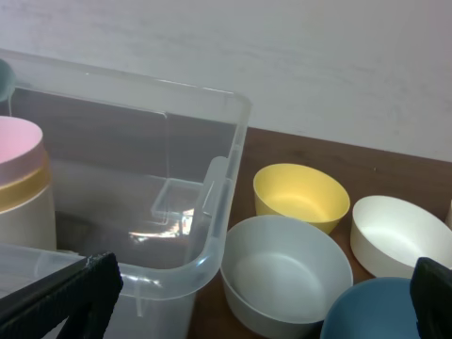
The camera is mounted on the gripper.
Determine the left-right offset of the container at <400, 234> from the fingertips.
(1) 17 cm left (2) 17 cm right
(2)

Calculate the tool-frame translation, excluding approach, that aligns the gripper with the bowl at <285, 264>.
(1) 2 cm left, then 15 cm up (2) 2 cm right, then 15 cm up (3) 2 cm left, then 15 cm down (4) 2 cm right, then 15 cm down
(4)

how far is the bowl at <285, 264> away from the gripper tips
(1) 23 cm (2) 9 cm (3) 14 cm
(1)

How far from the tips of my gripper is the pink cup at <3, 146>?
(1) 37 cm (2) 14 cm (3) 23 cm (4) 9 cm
(3)

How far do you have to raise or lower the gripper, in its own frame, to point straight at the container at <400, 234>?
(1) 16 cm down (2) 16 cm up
(1)

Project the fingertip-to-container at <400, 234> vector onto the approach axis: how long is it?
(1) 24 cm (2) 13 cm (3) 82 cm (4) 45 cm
(1)

